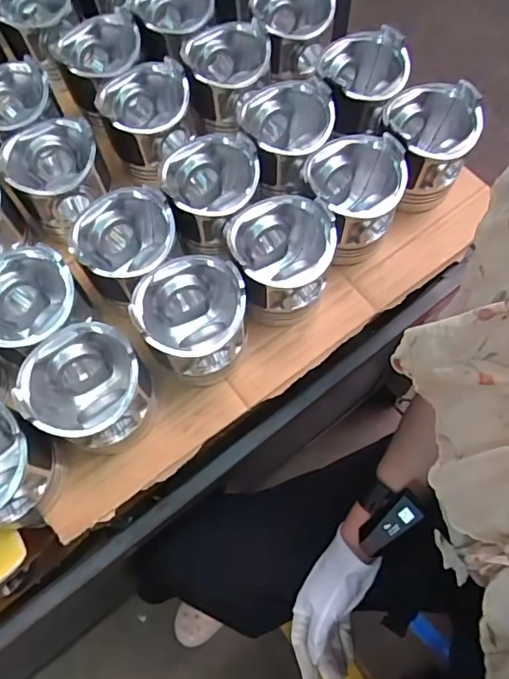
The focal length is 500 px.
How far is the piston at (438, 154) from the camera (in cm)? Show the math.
Endpoints: (427, 83), (427, 211)
Real size: about 11.7 cm
Apparent size = 211 - 83 = 128 px
Depth = focal length * real size / apparent size = 500 * 11.7 / 128 = 45.7 cm
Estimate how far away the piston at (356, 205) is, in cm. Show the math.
Endpoints: (352, 135), (352, 264)
Real size: about 11.4 cm
Apparent size = 264 - 135 = 129 px
Depth = focal length * real size / apparent size = 500 * 11.4 / 129 = 44.2 cm
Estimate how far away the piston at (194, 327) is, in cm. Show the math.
Endpoints: (194, 254), (194, 384)
Real size: about 10.3 cm
Apparent size = 384 - 254 = 130 px
Depth = focal length * real size / apparent size = 500 * 10.3 / 130 = 39.6 cm
